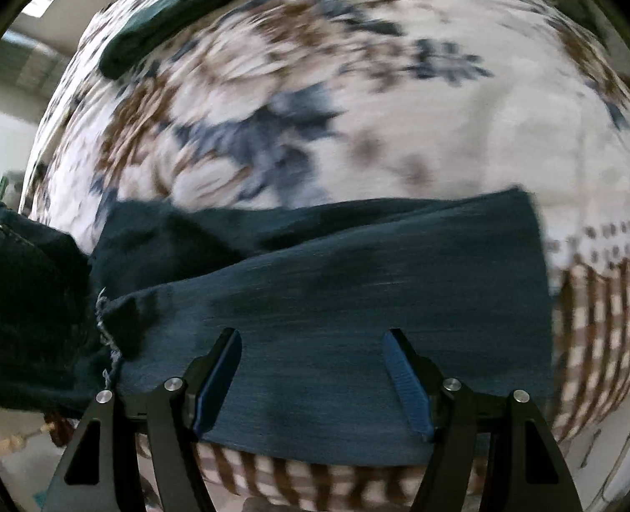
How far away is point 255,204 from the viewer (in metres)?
0.189

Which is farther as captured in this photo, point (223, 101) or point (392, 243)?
point (223, 101)

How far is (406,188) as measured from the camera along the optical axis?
15.5 cm

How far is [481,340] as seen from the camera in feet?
0.331

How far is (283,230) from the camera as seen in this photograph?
16.4 centimetres

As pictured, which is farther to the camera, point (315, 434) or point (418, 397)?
point (315, 434)

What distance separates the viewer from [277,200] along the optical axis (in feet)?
0.601

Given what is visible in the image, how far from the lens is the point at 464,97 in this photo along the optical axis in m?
0.142

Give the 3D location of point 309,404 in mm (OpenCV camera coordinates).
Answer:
(-2, 74, 113)

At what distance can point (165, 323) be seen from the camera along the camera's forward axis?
16.1cm

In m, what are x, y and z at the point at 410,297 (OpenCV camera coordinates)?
(0.047, 0.020, 0.119)

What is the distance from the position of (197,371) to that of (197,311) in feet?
0.284

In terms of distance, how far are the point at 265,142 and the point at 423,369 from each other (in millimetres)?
190

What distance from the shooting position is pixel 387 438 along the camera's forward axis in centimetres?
9.5

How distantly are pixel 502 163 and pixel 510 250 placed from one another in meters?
0.071

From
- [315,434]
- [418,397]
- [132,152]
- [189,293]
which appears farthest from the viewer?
[132,152]

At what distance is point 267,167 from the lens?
0.617 ft

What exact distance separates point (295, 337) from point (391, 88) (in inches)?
7.34

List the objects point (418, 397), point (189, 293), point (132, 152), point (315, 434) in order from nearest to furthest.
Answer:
point (418, 397), point (315, 434), point (189, 293), point (132, 152)

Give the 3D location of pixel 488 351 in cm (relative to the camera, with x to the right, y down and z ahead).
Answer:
(8.6, 4.6, 9.8)

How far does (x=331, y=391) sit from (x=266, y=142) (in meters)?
0.182

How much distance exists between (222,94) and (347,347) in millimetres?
246

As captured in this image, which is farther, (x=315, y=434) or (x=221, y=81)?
(x=221, y=81)
